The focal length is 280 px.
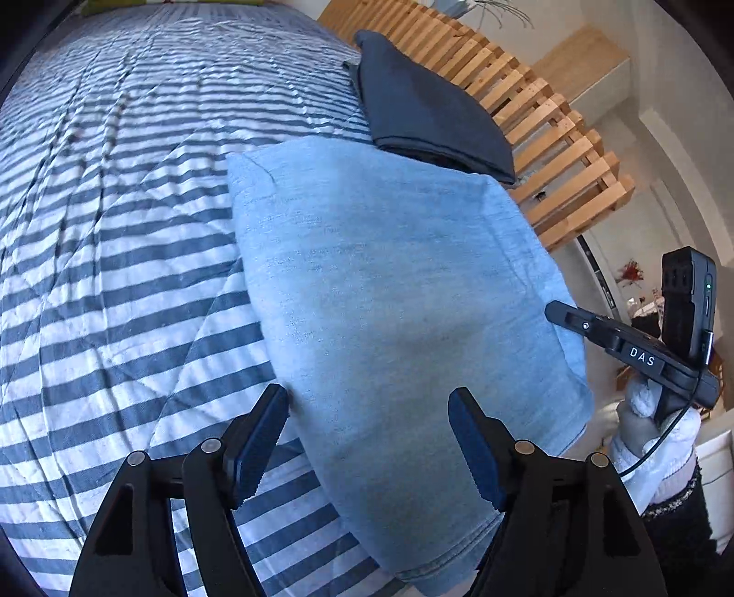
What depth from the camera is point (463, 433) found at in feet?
0.308

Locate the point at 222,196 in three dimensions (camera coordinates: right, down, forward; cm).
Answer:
(-10.6, -8.7, 17.6)

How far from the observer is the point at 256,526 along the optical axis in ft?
0.330

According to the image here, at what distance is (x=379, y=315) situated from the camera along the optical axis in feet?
0.500

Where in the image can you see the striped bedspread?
(115, 230)

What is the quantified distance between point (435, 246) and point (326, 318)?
10.6 centimetres

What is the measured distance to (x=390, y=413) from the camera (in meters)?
0.136

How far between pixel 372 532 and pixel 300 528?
1.41 inches

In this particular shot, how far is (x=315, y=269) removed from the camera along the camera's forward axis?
145mm

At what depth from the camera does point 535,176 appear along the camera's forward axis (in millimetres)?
440

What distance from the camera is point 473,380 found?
0.171m

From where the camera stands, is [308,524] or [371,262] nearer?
[308,524]

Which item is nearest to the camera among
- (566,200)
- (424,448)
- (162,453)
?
(162,453)

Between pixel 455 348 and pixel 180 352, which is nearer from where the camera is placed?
pixel 180 352

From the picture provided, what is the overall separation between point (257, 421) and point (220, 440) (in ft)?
0.048

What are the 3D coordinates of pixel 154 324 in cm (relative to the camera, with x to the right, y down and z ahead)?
(-11.5, 0.5, 12.2)

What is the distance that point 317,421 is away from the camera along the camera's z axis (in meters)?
0.120

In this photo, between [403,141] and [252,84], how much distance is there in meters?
0.208
